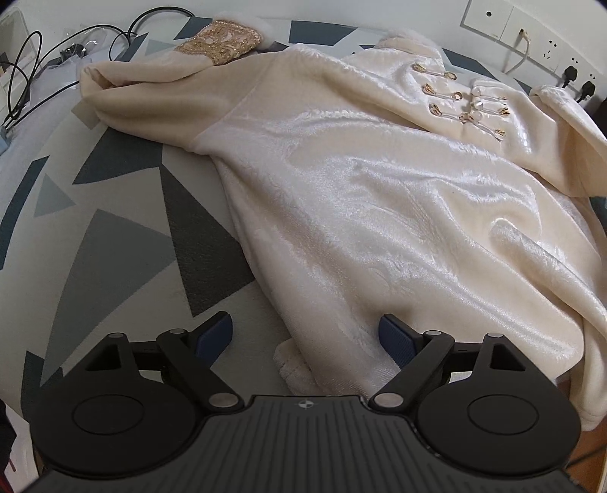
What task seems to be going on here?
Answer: Handling or folding a garment
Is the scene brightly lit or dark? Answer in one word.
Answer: Bright
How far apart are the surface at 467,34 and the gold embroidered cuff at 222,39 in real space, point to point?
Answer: About 42.4 cm.
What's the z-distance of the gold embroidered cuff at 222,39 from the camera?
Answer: About 27.0 cm.
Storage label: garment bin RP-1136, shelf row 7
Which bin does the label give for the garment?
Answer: Bin RP-1136
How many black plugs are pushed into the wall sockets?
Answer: There are two black plugs in the wall sockets.
